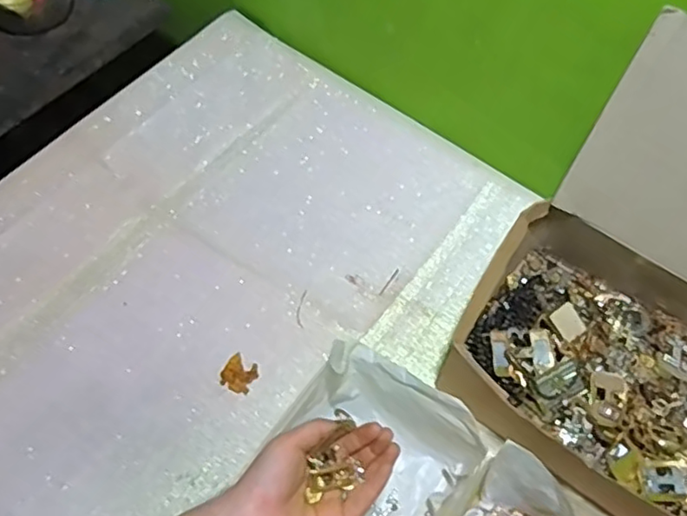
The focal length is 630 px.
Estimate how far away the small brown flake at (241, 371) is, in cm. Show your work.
Edge pixels: (254, 362), (234, 393)
True size ~ 3.6 cm
Size in the image = sqrt((254 - 234)**2 + (393 - 362)**2) = 37 px
Distance from the camera = focal length * true size / size in the image = 630 * 3.6 / 37 = 61.3 cm
